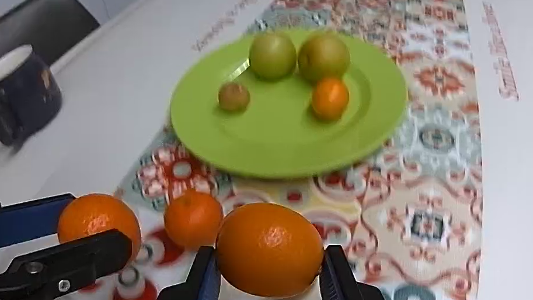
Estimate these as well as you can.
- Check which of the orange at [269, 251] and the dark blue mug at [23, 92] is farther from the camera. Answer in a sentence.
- Of the orange at [269, 251] and the dark blue mug at [23, 92], the one with the larger depth is the dark blue mug.
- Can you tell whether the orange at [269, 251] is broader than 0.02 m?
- Yes
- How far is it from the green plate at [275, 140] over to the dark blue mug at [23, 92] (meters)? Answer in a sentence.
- Between the green plate at [275, 140] and the dark blue mug at [23, 92], the distance is 0.288 m.
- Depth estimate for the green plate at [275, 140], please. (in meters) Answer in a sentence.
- The distance between the lens and the green plate at [275, 140] is 0.298 m.
